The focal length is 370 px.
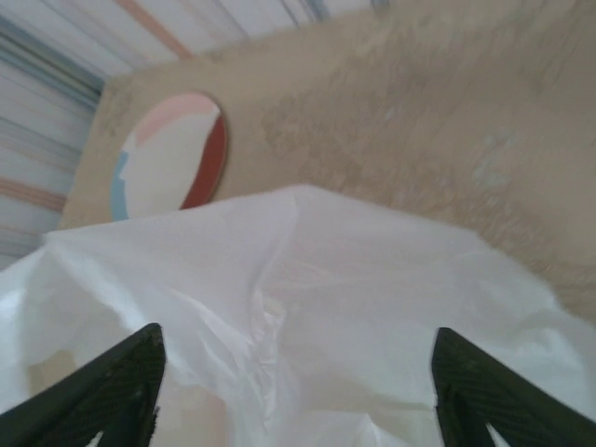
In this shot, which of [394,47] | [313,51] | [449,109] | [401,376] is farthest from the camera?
[313,51]

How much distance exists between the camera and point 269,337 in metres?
0.344

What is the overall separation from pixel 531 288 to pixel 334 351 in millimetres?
170

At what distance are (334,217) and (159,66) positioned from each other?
48.7 centimetres

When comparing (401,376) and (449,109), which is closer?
(401,376)

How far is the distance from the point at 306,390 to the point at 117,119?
0.613 metres

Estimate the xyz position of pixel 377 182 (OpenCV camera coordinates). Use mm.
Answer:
(85, -40, 383)

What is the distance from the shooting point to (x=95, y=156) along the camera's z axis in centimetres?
69.6

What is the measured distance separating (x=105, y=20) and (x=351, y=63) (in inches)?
16.35

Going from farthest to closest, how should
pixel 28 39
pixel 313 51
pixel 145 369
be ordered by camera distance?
pixel 28 39 → pixel 313 51 → pixel 145 369

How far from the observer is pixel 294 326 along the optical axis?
0.347 metres

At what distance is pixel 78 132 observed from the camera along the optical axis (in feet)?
2.555

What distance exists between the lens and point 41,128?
72.1 centimetres

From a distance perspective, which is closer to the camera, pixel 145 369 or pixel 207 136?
pixel 145 369

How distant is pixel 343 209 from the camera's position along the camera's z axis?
393mm

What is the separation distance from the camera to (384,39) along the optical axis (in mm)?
429

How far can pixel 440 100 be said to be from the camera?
372mm

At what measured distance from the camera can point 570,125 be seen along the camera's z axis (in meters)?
0.307

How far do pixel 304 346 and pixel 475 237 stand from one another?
7.16 inches

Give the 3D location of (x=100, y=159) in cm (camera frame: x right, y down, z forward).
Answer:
(-36.8, -11.6, 68.6)

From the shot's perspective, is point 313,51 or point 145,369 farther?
point 313,51

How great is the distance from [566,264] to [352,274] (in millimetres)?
173

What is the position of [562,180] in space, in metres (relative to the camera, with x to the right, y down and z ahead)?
(0.220, -0.034, 0.300)
